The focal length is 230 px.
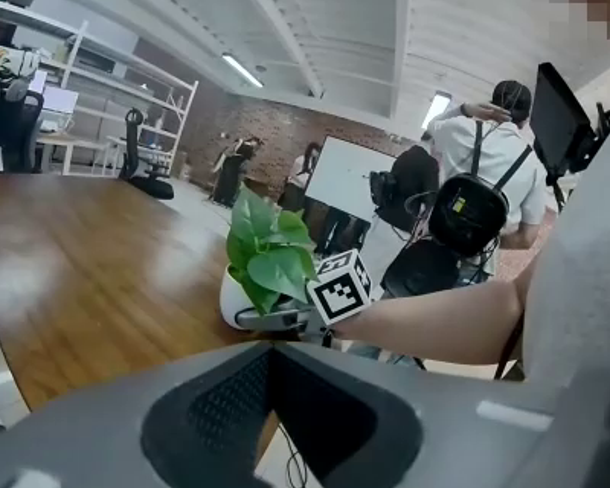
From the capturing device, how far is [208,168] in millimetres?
4668

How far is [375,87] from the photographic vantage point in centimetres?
325.8

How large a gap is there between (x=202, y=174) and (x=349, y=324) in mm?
5259

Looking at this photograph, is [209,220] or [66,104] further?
[209,220]

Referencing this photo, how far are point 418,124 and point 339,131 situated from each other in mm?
1454

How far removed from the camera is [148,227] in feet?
1.729

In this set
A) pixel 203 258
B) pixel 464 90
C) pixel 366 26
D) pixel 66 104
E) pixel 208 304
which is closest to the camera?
pixel 208 304

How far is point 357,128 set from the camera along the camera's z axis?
4.025 m

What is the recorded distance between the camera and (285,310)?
1.097 feet

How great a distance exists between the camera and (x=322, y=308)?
310 mm

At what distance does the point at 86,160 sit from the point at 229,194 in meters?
2.832

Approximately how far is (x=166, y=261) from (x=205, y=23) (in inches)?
162.95

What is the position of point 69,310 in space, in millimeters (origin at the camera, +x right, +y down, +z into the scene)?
(-302, 94, 207)

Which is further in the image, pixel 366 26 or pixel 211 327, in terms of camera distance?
pixel 366 26

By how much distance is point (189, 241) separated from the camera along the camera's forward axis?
0.567m

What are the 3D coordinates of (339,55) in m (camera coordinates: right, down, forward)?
(0.572, -2.641, 2.729)

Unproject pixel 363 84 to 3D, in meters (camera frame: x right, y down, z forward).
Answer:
(1.026, -2.557, 3.298)

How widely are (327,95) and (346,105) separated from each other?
0.475 m

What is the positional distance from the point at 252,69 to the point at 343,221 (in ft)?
11.163

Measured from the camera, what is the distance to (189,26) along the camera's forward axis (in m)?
2.364

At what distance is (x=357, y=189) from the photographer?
2991mm

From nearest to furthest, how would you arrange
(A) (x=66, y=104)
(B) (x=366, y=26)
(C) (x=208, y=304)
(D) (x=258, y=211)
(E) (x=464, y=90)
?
(D) (x=258, y=211) < (C) (x=208, y=304) < (A) (x=66, y=104) < (B) (x=366, y=26) < (E) (x=464, y=90)

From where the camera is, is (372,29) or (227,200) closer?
(372,29)
